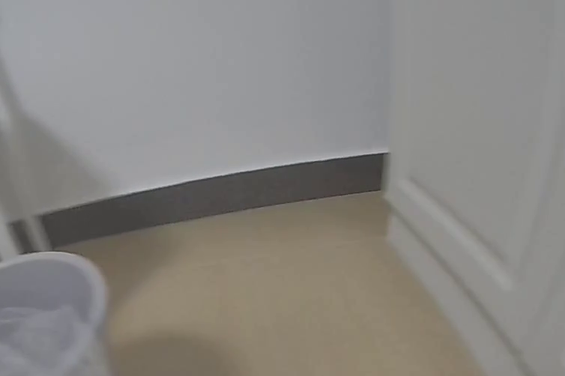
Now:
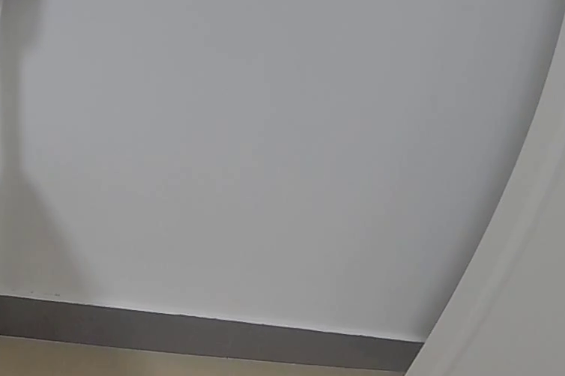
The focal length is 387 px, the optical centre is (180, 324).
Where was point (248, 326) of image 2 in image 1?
[249, 176]
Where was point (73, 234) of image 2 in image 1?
[77, 146]
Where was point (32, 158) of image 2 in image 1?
[27, 100]
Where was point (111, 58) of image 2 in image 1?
[50, 7]
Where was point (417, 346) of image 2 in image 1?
hidden
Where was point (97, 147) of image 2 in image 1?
[68, 73]
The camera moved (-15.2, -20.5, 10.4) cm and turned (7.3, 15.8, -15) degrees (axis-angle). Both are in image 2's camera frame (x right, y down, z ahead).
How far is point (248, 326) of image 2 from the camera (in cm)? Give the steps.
Match in image 1: (249, 176)
Lens distortion: too large to triangulate
Depth ≈ 76.9 cm
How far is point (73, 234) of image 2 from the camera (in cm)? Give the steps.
Match in image 1: (77, 146)
Lens distortion: too large to triangulate
Depth ≈ 63.4 cm
